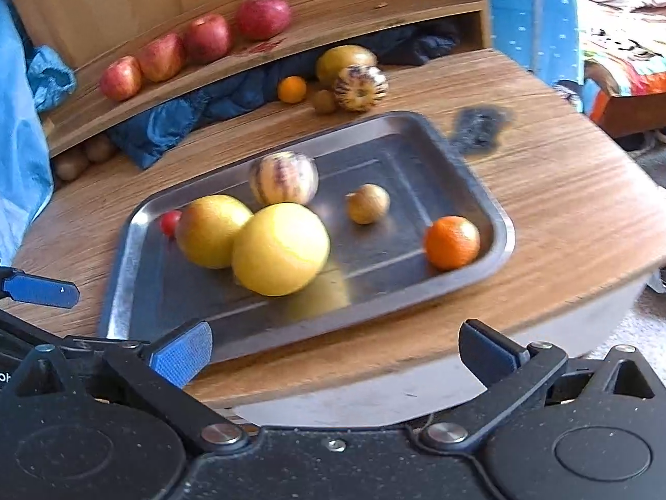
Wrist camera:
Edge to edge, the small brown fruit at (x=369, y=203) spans 3.1 cm.
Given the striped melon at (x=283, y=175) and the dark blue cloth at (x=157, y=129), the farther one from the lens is the dark blue cloth.
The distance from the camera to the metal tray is 25.0 cm.
